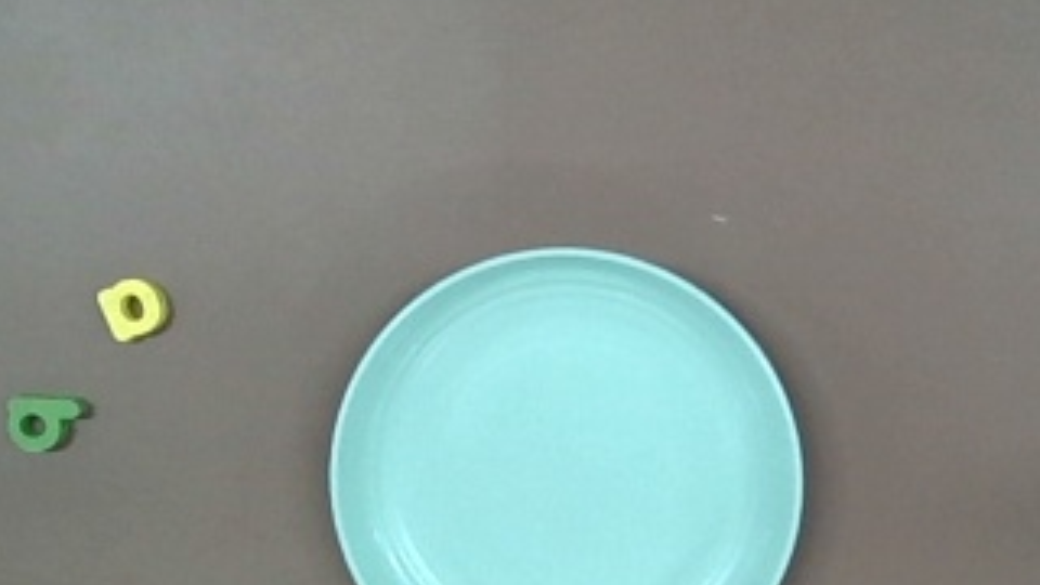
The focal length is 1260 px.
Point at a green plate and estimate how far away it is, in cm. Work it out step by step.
Location: (567, 479)
Opposite edges: (329, 481), (804, 481)
Size in pixels = 804 - 329 = 475 px
Real size ≈ 20.0 cm
Depth = focal length * real size / size in pixels = 1260 * 20.0 / 475 = 53.1 cm
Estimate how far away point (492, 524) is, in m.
0.551
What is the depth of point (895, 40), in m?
0.525
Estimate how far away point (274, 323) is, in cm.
55.0
